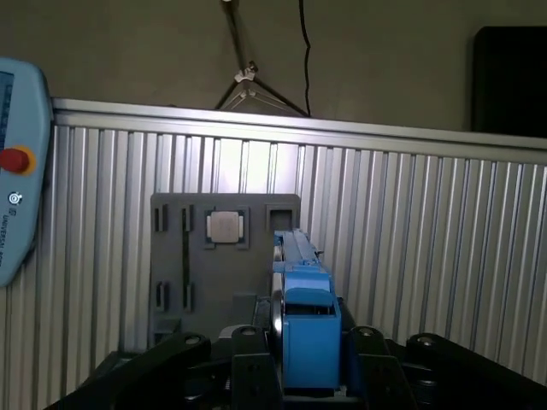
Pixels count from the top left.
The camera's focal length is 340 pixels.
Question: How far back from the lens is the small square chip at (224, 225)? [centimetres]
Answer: Approx. 45.2 centimetres

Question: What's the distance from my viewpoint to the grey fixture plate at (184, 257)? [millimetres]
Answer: Approx. 464 millimetres

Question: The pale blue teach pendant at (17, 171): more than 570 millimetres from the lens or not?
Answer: No

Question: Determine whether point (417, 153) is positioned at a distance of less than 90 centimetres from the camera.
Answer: Yes

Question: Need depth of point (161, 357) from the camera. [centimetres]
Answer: Approx. 9.7 centimetres

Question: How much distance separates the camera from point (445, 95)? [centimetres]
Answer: Approx. 127.2 centimetres

